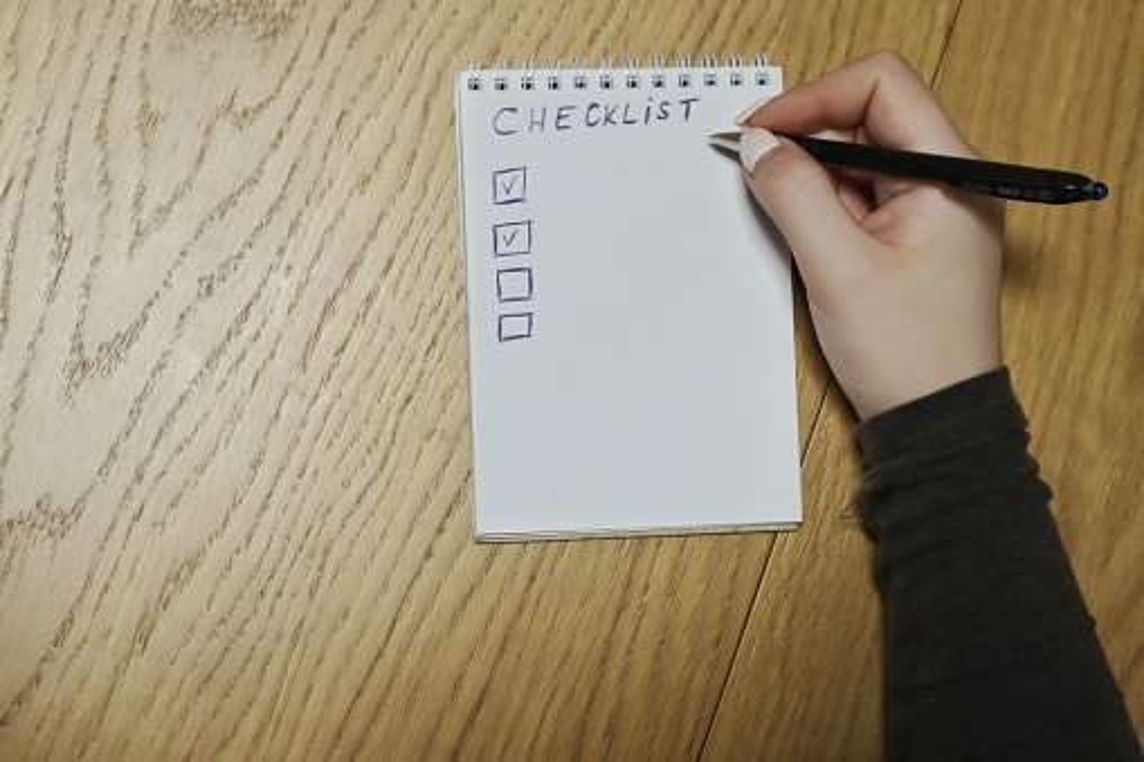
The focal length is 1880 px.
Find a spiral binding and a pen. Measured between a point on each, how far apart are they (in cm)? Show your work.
Spiral binding: pixel (621, 75), depth ≈ 62.6 cm
Pen: pixel (945, 169), depth ≈ 59.0 cm
Gap in the image plane ≈ 10.6 cm
Depth gap = 62.6 - 59.0 = 3.6 cm
Distance = √(gap in the image plane² + depth gap²) = √(10.6² + 3.6²) = 11.2 cm
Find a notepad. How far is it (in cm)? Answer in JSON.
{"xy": [623, 306], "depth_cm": 61.9}
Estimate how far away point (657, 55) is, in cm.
63.2
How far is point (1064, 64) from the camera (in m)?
0.640
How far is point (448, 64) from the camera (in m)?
0.624
